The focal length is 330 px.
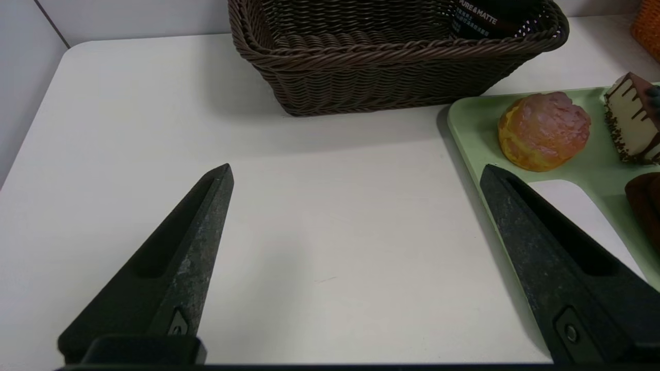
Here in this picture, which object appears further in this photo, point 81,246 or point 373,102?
point 373,102

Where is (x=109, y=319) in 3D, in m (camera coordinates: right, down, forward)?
(-0.041, 0.026, 0.062)

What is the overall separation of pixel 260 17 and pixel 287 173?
179mm

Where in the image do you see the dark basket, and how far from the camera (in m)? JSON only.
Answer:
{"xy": [391, 67], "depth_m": 0.280}

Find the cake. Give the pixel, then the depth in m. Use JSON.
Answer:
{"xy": [631, 121], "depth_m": 0.323}

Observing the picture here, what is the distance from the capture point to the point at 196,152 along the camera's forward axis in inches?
12.71

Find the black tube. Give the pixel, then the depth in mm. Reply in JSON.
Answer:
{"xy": [477, 21], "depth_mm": 308}

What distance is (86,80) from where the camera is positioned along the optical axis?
37.6 cm

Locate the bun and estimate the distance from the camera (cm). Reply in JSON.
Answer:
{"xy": [544, 129], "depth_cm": 28.9}

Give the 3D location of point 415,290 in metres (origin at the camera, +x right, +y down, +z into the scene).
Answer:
(0.069, 0.083, 0.256)

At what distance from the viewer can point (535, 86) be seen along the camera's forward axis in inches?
15.50

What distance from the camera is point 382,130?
0.345 metres

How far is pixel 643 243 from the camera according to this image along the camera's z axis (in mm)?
283

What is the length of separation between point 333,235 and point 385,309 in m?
0.071

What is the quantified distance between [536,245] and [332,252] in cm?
19.5

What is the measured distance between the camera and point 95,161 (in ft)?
1.031

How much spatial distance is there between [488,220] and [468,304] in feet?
0.262

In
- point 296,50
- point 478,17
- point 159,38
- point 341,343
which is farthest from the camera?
point 159,38

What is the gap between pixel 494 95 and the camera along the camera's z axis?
35.9 centimetres

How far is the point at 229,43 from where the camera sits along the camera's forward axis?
0.419 metres

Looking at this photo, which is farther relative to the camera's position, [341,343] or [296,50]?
[296,50]
